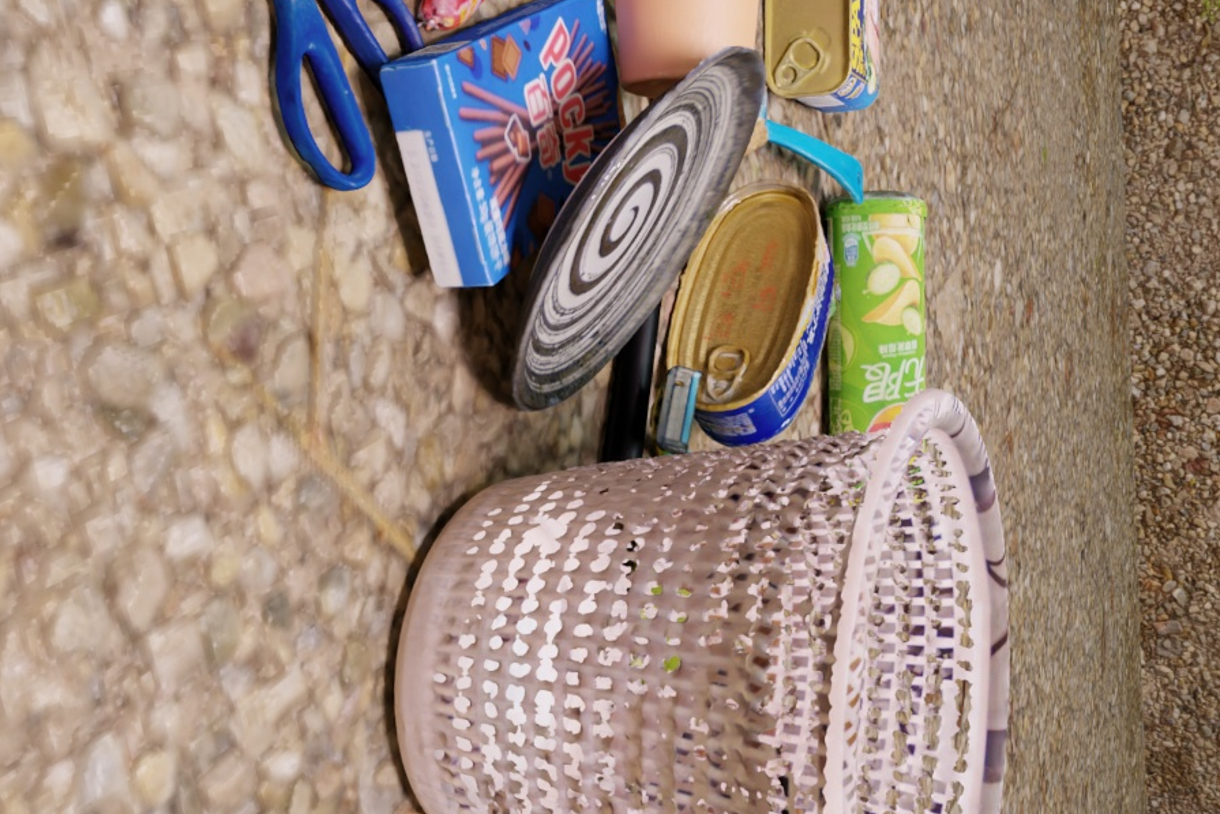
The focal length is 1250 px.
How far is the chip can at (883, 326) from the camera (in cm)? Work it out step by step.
Edge pixels: (875, 191), (875, 430)
Physical size across the line of sight ≈ 16.9 cm
Apparent size = 430 − 191 = 239 px
Distance = focal length × physical size ÷ apparent size = 1250 × 16.9 ÷ 239 = 88.4 cm
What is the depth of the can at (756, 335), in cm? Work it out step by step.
Edge pixels: (776, 185), (727, 446)
Physical size across the line of sight ≈ 14.5 cm
Apparent size = √((776 − 727)² + (446 − 185)²) = 266 px
Distance = focal length × physical size ÷ apparent size = 1250 × 14.5 ÷ 266 = 68.1 cm
